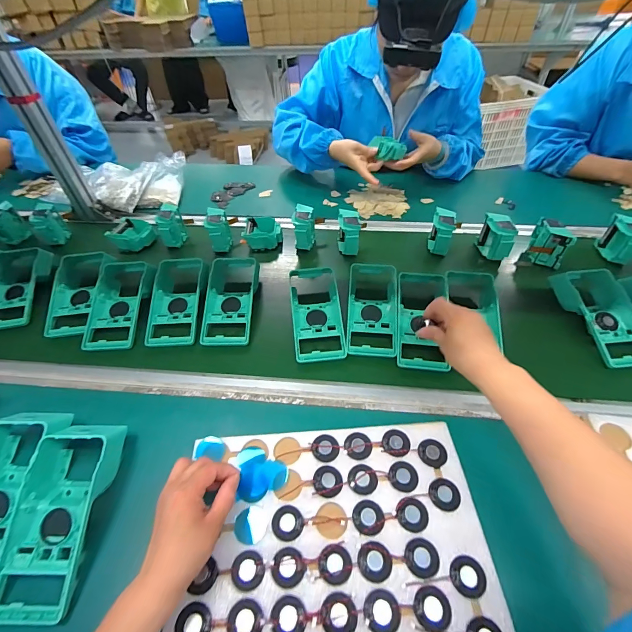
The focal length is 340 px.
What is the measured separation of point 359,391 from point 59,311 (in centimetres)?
54.9

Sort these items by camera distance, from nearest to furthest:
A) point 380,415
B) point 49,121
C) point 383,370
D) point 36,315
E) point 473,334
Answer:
1. point 473,334
2. point 380,415
3. point 383,370
4. point 36,315
5. point 49,121

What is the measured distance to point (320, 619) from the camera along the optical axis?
1.043 ft

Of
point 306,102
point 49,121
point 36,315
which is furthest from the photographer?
point 306,102

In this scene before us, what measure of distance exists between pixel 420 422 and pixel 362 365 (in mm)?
121

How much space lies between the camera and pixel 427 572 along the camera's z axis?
33.8 centimetres

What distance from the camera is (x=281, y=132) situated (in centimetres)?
89.8

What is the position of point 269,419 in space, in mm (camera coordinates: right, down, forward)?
(-65, 146, 474)

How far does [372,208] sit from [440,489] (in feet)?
2.119

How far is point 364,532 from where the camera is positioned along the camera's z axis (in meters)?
0.361

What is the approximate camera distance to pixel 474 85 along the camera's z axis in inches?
33.65

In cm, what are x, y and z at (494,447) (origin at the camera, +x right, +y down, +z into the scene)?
(22.0, 16.3, 41.7)

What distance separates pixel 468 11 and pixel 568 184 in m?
0.534

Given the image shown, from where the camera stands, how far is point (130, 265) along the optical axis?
66.9 cm

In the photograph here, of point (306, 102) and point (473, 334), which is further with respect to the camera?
point (306, 102)

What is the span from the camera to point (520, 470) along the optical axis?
39.8cm

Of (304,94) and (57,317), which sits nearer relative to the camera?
(57,317)

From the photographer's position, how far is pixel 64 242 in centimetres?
78.7

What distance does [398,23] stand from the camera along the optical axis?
24.44 inches

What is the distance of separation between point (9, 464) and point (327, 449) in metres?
0.409

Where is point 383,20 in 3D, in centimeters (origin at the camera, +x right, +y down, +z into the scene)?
(13.2, -57.6, 65.7)

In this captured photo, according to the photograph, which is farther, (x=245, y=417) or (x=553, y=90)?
(x=553, y=90)

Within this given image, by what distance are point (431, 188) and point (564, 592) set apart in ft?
2.884
